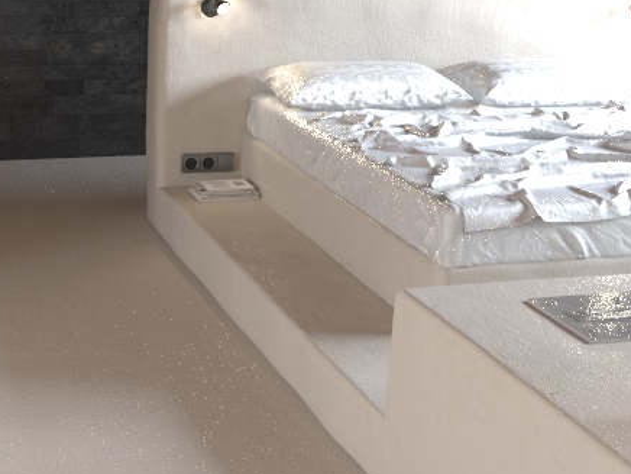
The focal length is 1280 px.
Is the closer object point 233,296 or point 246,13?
point 233,296

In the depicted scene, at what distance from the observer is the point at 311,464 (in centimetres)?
366

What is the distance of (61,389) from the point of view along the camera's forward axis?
403 cm

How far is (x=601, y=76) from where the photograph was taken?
5.86 metres

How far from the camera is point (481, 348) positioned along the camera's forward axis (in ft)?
9.84

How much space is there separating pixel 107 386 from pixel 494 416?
1562mm

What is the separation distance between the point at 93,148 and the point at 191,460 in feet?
12.1

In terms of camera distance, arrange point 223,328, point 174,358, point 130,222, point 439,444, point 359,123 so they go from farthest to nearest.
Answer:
point 130,222 → point 359,123 → point 223,328 → point 174,358 → point 439,444

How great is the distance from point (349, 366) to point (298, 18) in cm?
233

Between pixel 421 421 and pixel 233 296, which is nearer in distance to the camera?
pixel 421 421

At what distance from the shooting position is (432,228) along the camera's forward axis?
409 cm

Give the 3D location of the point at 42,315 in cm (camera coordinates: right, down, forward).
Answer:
(-100, 29, 465)

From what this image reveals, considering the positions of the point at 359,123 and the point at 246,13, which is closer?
the point at 359,123

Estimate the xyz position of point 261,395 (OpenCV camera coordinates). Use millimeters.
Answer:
(-174, 501, 4099)

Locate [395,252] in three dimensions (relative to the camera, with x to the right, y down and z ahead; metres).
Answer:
(0.27, 0.05, 4.32)

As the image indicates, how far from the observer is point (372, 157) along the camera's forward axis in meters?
4.61

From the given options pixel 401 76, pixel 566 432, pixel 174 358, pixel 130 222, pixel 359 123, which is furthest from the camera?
pixel 130 222

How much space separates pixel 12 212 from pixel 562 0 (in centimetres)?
279

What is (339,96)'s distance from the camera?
17.6 ft

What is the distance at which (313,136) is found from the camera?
5.03m

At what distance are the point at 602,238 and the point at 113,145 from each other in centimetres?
354

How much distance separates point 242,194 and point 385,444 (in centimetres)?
220

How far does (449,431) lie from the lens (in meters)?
3.15
